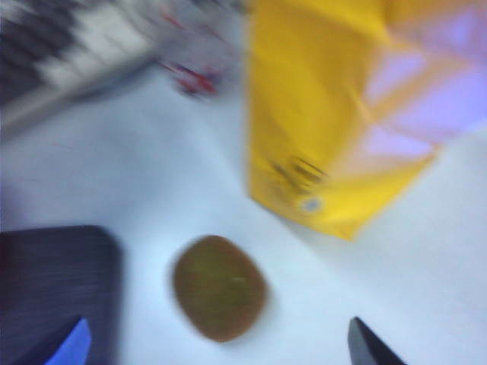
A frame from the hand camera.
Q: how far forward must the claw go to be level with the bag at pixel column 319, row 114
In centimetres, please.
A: 7.0 centimetres
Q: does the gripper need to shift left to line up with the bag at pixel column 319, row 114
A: No
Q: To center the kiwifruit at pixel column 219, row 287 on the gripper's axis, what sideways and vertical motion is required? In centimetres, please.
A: Left: 1.1 centimetres, down: 8.5 centimetres
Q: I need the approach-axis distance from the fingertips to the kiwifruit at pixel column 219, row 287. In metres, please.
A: 0.095 metres
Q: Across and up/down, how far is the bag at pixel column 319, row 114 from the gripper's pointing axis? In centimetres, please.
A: Right: 3.7 centimetres, up: 3.6 centimetres
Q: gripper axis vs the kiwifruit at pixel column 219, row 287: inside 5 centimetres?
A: No
